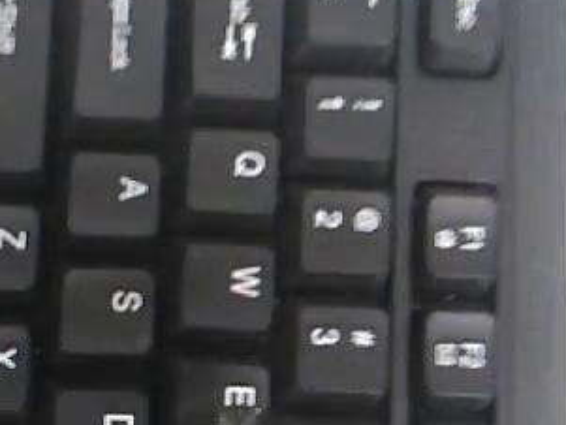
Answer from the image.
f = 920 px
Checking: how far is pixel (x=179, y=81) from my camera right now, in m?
0.154
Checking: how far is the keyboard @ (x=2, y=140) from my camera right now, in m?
0.148
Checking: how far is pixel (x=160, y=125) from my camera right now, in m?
0.152
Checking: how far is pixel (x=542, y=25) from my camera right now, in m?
0.165
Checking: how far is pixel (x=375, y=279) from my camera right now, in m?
0.151
